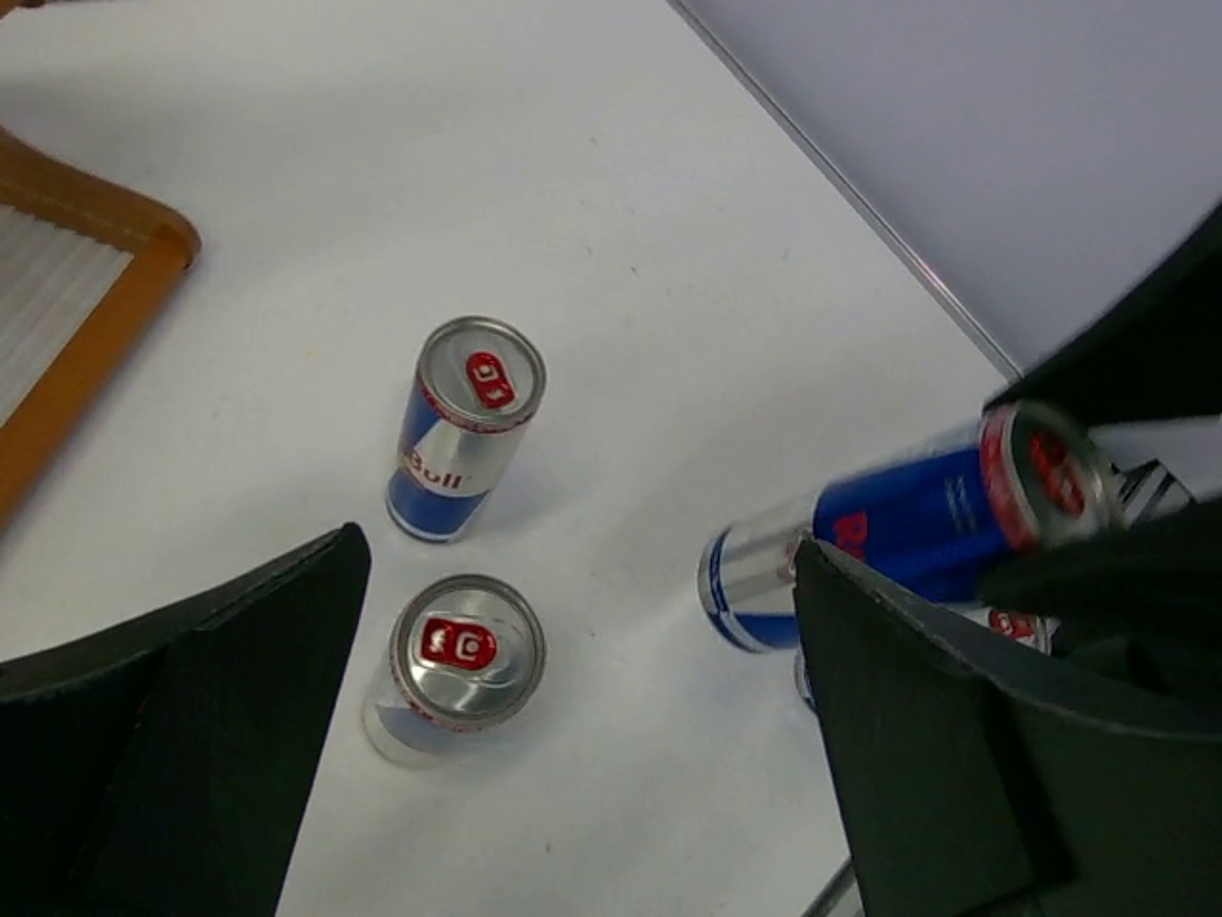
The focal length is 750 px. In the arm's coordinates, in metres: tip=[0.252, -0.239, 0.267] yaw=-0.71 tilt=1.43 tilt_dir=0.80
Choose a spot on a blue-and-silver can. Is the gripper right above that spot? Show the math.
Blue-and-silver can: at (898, 533)
Going straight down, the gripper lands at: (458, 686)
Gap right in the picture ≈ 0.101 m
Gap up in the picture ≈ 0.030 m
Picture right, in the arm's axes = (cos(yaw), sin(yaw)) = (cos(-0.71), sin(-0.71)) = (0.758, -0.652)
Picture up, in the arm's axes = (-sin(yaw), cos(yaw)) = (0.652, 0.758)
Move = gap right × picture right + gap up × picture up = 0.101 × (0.758, -0.652) + 0.030 × (0.652, 0.758) = (0.096, -0.043) m
New position = tip + move = (0.252, -0.239) + (0.096, -0.043) = (0.348, -0.282) m
Distance to move = √(0.096² + (-0.043)²) = 0.105 m
Lined up (within 0.02 m)? 0.105 ≥ 0.02, so no
